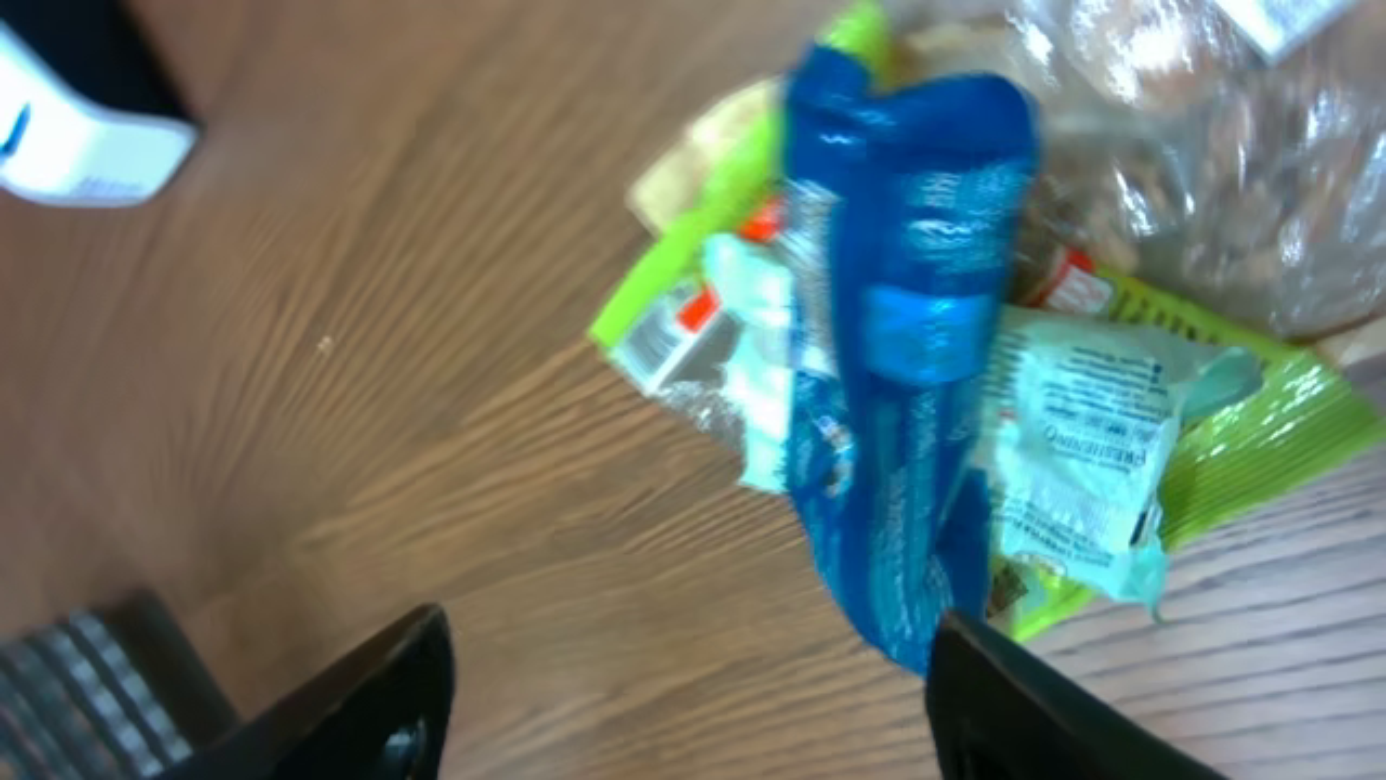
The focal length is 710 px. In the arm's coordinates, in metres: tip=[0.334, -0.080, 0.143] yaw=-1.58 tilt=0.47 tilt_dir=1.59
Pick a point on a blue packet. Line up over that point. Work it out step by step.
Blue packet: at (912, 161)
Where the gripper would land: (834, 425)
Gap right in the picture ≈ 0.010 m
Gap up in the picture ≈ 0.056 m
Picture right, in the arm's axes = (cos(yaw), sin(yaw)) = (cos(-1.58), sin(-1.58)) = (-0.009, -1.000)
Picture up, in the arm's axes = (-sin(yaw), cos(yaw)) = (1.000, -0.009)
Move = gap right × picture right + gap up × picture up = 0.010 × (-0.009, -1.000) + 0.056 × (1.000, -0.009) = (0.056, -0.011) m
New position = tip + move = (0.334, -0.080) + (0.056, -0.011) = (0.390, -0.091) m
Distance to move = √(0.056² + (-0.011)²) = 0.057 m
Lined up before the move (within 0.02 m)? 0.057 ≥ 0.02, so no
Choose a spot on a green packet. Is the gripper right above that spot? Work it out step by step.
Green packet: at (1252, 451)
Where the gripper would land: (834, 425)
Gap right in the picture ≈ 0.091 m
Gap up in the picture ≈ -0.017 m
Picture right, in the arm's axes = (cos(yaw), sin(yaw)) = (cos(-1.58), sin(-1.58)) = (-0.009, -1.000)
Picture up, in the arm's axes = (-sin(yaw), cos(yaw)) = (1.000, -0.009)
Move = gap right × picture right + gap up × picture up = 0.091 × (-0.009, -1.000) + (-0.017) × (1.000, -0.009) = (-0.018, -0.091) m
New position = tip + move = (0.334, -0.080) + (-0.018, -0.091) = (0.316, -0.171) m
Distance to move = √((-0.018)² + (-0.091)²) = 0.093 m
Lined up (within 0.02 m)? 0.093 ≥ 0.02, so no
